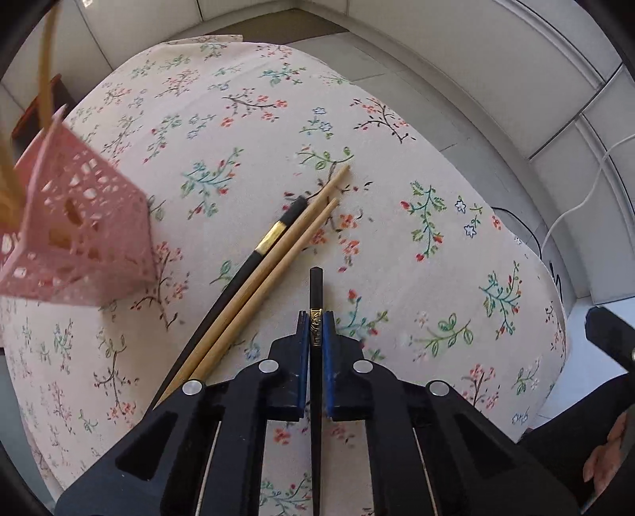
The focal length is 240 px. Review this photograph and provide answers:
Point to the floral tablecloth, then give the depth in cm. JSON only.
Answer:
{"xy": [246, 119], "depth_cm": 16.2}

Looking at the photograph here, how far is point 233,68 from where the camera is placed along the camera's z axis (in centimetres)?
18.3

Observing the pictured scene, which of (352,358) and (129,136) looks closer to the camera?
(352,358)

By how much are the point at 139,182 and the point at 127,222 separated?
0.06m

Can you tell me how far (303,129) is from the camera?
0.16 meters

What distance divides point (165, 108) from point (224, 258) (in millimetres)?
177

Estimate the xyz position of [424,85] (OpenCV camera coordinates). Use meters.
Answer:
(0.318, -0.520, 0.541)

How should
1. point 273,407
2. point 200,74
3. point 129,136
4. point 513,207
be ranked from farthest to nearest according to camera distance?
point 513,207 → point 200,74 → point 129,136 → point 273,407

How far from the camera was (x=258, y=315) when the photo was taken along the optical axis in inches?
5.11

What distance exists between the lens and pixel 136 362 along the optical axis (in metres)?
0.12

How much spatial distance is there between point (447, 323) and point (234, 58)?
31.9 centimetres

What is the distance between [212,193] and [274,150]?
5.1cm

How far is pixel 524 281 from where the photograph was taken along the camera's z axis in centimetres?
13.7

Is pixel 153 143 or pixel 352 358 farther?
pixel 153 143

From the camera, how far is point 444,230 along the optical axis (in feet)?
0.47

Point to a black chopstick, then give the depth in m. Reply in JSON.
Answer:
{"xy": [316, 389], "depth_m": 0.116}

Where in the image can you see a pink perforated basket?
(79, 226)

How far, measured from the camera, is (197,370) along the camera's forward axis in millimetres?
116

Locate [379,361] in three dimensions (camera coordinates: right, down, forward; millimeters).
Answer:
(34, 57, 126)

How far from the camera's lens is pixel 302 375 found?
77mm
